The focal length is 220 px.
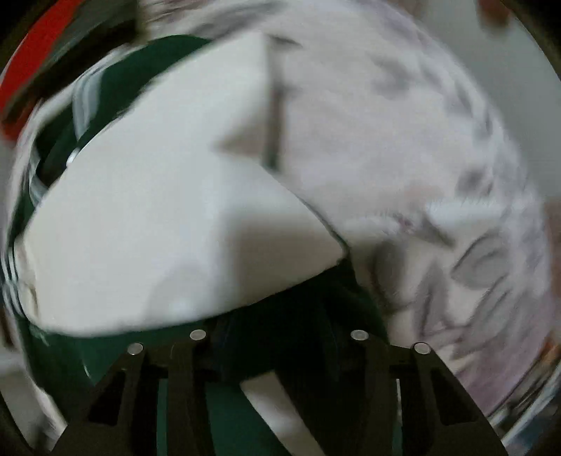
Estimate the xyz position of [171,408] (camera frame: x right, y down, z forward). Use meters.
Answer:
(-0.029, 0.045, 0.039)

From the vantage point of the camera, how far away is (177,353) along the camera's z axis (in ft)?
0.203

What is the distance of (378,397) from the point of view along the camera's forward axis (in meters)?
0.043

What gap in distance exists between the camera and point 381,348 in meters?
0.064

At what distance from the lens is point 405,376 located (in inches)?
2.24

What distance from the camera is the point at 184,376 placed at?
52mm

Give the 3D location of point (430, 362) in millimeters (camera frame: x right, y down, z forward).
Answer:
(53, 44, 54)

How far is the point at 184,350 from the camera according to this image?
0.064 m

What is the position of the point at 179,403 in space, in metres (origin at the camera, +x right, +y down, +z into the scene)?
(-0.027, 0.045, 0.041)

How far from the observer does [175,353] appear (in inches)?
2.43

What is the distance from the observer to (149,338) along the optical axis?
0.267 ft

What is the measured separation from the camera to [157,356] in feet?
0.206
